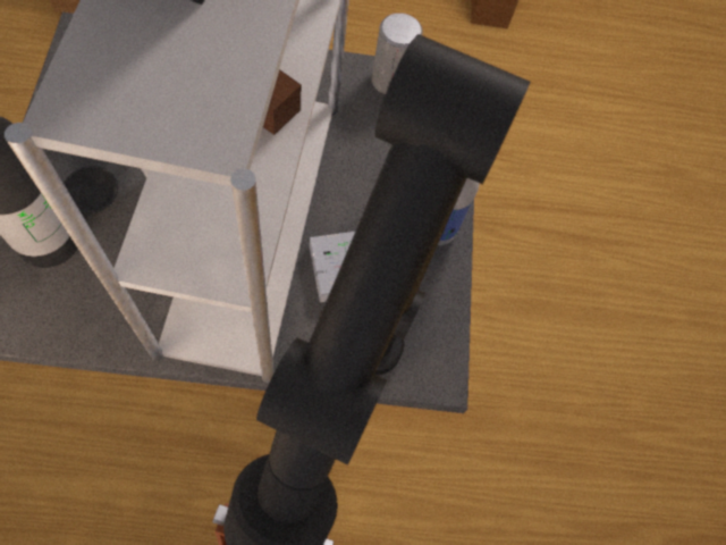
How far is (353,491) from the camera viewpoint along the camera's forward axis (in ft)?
5.107

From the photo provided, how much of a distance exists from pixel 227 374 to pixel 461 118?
2.154ft

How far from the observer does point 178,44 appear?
490mm

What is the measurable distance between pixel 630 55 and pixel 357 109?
1429 millimetres

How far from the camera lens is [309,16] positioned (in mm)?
835

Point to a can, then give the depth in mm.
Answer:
[393,47], 1017 mm

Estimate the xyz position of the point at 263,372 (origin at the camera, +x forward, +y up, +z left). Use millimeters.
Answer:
(869, -128, 127)

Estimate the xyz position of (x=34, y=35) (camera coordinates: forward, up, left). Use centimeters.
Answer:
(197.7, 68.7, 95.4)

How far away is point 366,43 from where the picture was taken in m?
2.082

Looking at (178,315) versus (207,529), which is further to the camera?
(207,529)

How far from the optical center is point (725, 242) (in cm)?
191.9

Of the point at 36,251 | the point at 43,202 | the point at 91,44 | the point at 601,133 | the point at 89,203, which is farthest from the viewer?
the point at 601,133

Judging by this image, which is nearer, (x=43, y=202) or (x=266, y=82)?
(x=266, y=82)

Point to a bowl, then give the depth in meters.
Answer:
(92,189), 0.999 meters

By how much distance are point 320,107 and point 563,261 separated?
1.003m

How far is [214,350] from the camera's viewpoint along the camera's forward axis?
2.990ft

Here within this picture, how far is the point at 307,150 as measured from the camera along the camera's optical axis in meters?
1.050

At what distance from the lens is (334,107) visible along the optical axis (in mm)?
1080

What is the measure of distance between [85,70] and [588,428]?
1.501 metres
